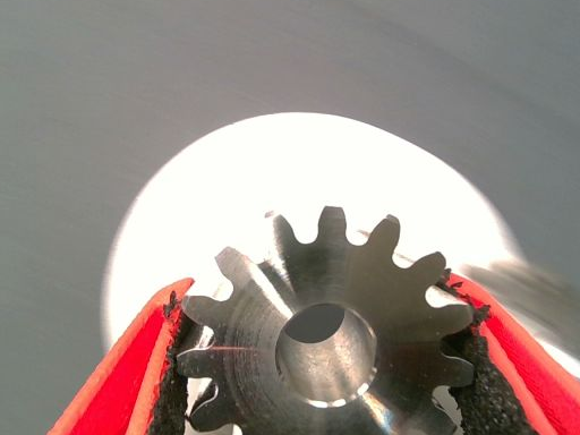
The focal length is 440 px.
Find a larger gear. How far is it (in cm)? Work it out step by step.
Location: (346, 389)
Edge pixels: (213, 330), (460, 330)
Apparent size = 460 − 213 = 247 px
Real size ≈ 4.1 cm
Distance from the camera = focal length × real size / apparent size = 440 × 4.1 / 247 = 7.3 cm
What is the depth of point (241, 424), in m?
0.070
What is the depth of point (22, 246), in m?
0.150
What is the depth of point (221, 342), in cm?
7.1
